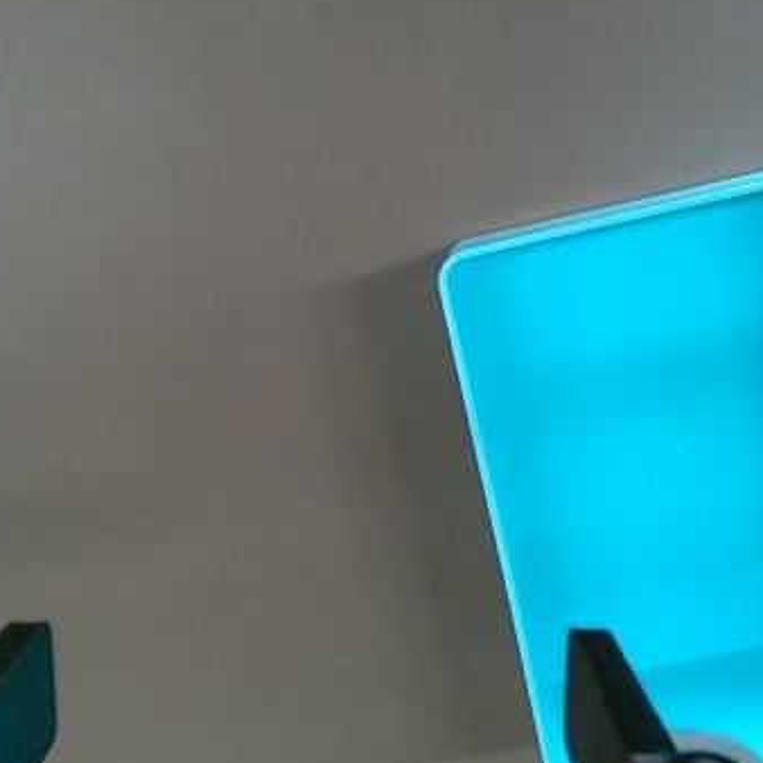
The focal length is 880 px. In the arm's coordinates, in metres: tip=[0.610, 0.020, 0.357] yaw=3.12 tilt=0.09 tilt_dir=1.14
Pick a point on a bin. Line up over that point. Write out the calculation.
Bin: at (709, 486)
Spot straight below the gripper: (373, 312)
Error right in the image ≈ 0.205 m
Error up in the image ≈ -0.111 m
Image right, in the arm's axes = (cos(yaw), sin(yaw)) = (cos(3.12), sin(3.12)) = (-1.000, 0.022)
Image up, in the arm's axes = (-sin(yaw), cos(yaw)) = (-0.022, -1.000)
Move = error right * image right + error up * image up = 0.205 * (-1.000, 0.022) + (-0.111) * (-0.022, -1.000) = (-0.203, 0.116) m
Target = tip + move = (0.610, 0.020) + (-0.203, 0.116) = (0.407, 0.136) m
Length of the move = sqrt((-0.203)^2 + 0.116^2) = 0.234 m
Lined up already (within 0.02 m)? 0.234 >= 0.02, so no
